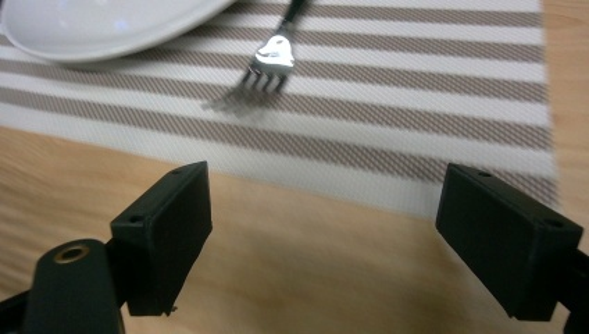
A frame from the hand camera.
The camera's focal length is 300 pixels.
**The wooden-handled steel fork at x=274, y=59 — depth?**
approximately 16.2 cm

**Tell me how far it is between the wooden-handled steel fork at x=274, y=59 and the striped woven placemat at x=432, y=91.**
approximately 8.1 cm

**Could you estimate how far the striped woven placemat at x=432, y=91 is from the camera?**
approximately 13.6 cm

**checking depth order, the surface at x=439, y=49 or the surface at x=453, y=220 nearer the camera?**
the surface at x=453, y=220

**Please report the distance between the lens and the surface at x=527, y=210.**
approximately 6.4 cm

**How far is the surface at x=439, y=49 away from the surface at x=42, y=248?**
approximately 20.5 cm

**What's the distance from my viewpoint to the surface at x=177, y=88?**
approximately 16.6 cm

